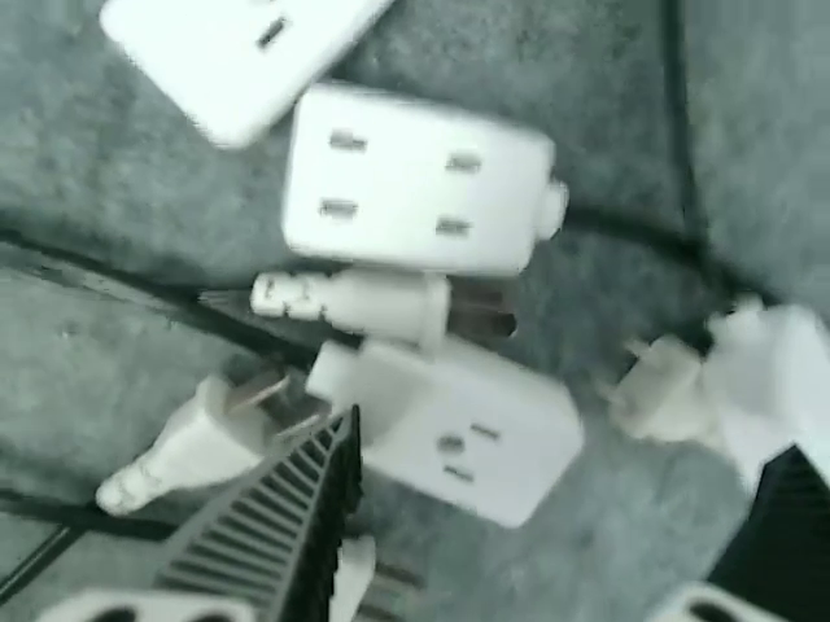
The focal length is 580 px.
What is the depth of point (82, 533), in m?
0.122
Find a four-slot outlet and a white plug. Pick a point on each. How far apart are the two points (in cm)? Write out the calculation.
Four-slot outlet: pixel (416, 180), depth ≈ 9.9 cm
White plug: pixel (370, 299), depth ≈ 11.3 cm
Gap across the image ≈ 2.2 cm
Depth gap = 11.3 − 9.9 = 1.4 cm
Distance = √(gap across the image² + depth gap²) = √(2.2² + 1.4²) = 2.6 cm
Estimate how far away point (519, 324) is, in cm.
13.0
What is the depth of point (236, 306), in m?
0.116
